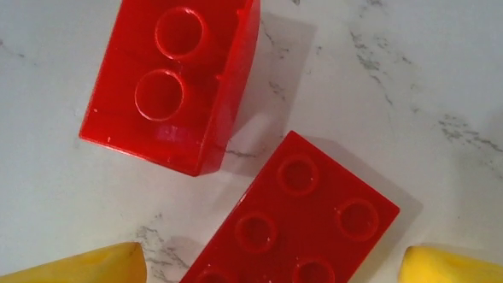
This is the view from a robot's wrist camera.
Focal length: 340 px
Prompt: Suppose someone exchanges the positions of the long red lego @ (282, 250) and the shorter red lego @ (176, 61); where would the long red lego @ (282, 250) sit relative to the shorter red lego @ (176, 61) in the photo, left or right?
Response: left

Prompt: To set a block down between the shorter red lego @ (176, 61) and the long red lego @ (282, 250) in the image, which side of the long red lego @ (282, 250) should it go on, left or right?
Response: left

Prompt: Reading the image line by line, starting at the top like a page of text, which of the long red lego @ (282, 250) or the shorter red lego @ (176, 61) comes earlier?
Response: the shorter red lego

